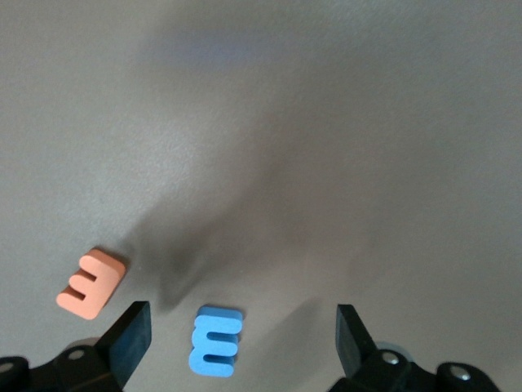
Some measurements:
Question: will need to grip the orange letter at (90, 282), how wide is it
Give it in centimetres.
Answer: The orange letter at (90, 282) has a width of 2.0cm.

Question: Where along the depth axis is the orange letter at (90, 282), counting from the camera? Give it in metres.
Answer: Measured from the camera, the orange letter at (90, 282) is 0.150m away.

